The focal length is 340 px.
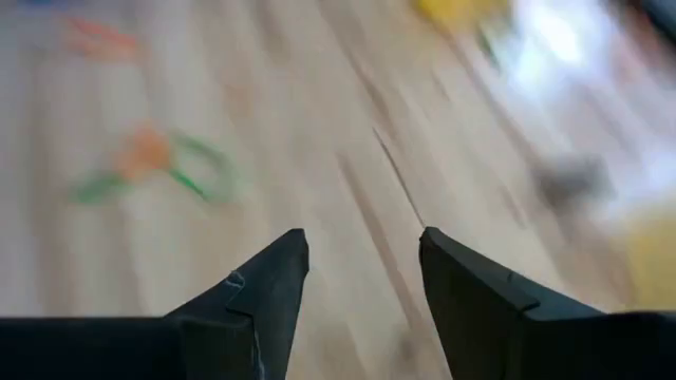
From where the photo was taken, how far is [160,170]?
293mm

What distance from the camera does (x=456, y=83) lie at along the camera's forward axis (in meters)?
0.35

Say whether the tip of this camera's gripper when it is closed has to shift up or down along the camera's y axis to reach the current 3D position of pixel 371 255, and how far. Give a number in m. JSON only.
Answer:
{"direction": "down", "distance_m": 0.036}

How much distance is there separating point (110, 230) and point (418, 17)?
36.6 cm

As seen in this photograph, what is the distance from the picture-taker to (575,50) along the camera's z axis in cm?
37.2

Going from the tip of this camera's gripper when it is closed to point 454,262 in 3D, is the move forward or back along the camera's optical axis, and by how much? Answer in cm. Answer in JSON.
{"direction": "back", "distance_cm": 2.7}

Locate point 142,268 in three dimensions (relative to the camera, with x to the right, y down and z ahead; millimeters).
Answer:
(-150, 62, 262)

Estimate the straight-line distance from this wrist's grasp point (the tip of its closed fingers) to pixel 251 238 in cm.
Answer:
18.6

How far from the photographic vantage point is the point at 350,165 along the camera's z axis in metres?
0.30

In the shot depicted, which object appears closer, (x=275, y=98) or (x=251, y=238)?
(x=251, y=238)

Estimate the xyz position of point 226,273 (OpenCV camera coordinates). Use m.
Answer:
(-0.085, 0.066, 0.264)

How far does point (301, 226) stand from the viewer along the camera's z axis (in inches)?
11.07

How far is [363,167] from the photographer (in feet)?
1.00

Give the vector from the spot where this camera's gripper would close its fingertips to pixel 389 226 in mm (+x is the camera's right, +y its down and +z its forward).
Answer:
(32, 13, 176)

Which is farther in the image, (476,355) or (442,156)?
(442,156)

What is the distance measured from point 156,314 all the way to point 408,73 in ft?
1.01

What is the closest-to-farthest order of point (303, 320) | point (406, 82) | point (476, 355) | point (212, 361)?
point (212, 361) → point (476, 355) → point (303, 320) → point (406, 82)

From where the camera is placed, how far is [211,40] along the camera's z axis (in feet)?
1.15

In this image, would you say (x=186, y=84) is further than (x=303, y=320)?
Yes

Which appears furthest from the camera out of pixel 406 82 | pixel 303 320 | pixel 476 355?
pixel 406 82

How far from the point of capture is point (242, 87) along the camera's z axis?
1.084 feet

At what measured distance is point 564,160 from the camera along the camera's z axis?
0.32 meters

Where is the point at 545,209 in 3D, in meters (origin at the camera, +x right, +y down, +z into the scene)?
(0.181, 0.019, 0.298)

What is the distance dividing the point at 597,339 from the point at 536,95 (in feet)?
1.19

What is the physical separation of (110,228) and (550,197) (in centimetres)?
37.2

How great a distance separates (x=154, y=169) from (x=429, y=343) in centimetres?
26.2

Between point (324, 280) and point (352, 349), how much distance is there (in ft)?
0.17
